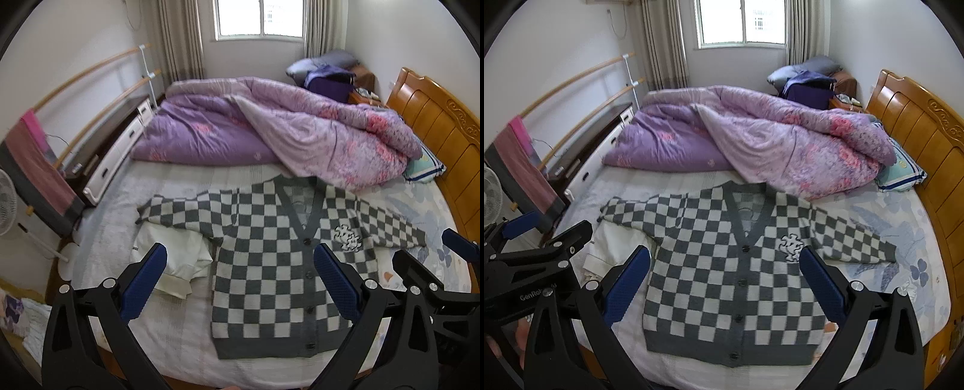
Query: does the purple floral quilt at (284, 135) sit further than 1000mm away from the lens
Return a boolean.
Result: false
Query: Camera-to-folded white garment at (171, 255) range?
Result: about 518mm
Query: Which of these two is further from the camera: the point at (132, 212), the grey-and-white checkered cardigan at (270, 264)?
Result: the point at (132, 212)
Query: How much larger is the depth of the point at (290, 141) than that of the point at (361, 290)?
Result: about 720mm
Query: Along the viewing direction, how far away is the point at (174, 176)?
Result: about 817mm
